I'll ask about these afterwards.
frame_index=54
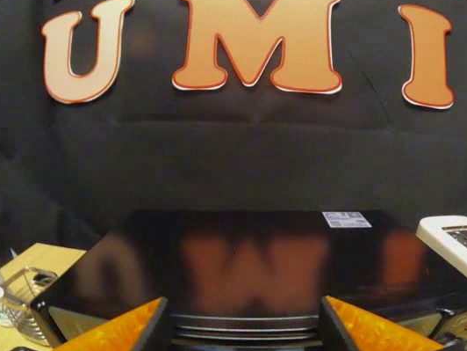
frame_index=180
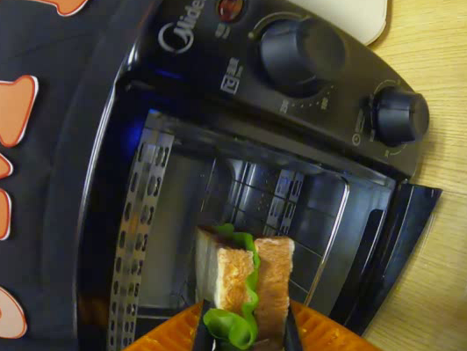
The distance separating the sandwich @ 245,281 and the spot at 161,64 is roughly 10 cm.
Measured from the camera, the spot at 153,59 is 8 cm away.
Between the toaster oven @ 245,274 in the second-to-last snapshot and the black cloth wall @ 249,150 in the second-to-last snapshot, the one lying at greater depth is the black cloth wall.
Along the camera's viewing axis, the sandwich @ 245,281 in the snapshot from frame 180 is 12 cm out.
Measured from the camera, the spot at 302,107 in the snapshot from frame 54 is 55 cm away.
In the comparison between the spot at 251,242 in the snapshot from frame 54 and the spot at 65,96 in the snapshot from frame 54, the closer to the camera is the spot at 251,242 in the snapshot from frame 54.
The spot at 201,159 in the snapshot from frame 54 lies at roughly 60 cm from the camera.
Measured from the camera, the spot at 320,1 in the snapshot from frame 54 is 48 cm away.
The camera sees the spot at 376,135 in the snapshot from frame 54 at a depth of 55 cm.
